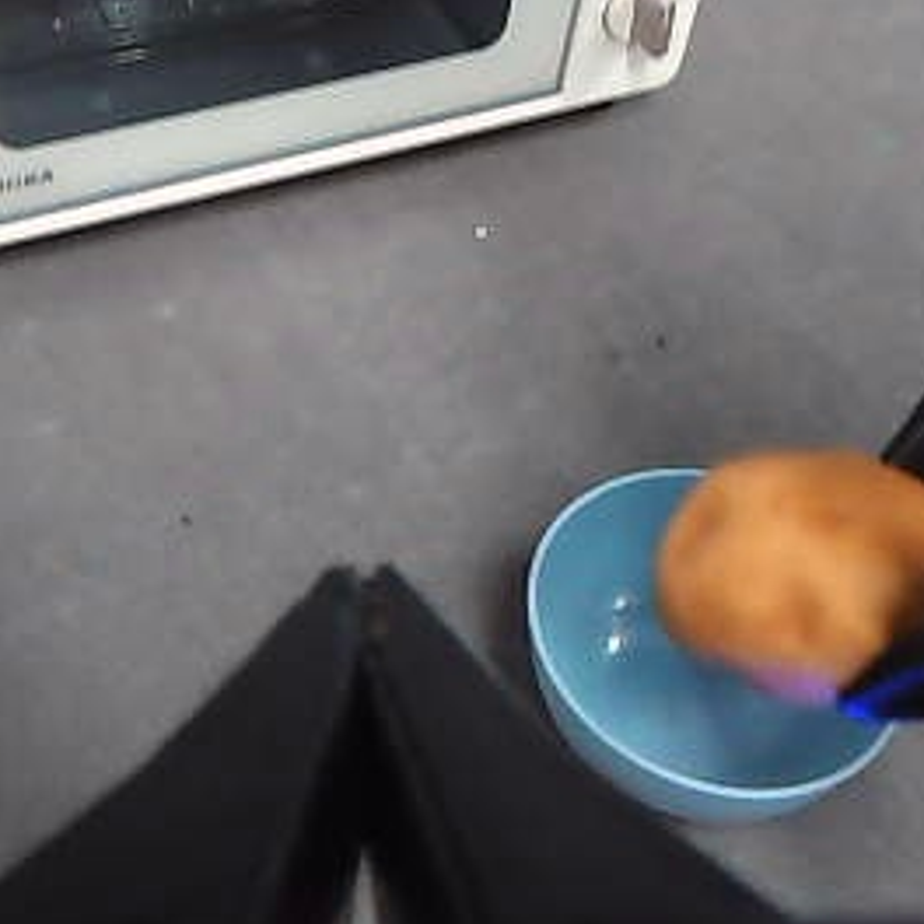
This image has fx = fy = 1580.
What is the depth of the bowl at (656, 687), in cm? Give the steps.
Physical size ≈ 11.7 cm
Opposite edges: (564, 511), (784, 814)
Size in the image = √((784 - 564)² + (814 - 511)²) = 374 px
Depth = focal length × physical size / size in the image = 1580 × 11.7 / 374 = 49.4 cm
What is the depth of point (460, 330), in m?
0.654
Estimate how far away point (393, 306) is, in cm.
66.0
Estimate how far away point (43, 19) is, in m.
0.564
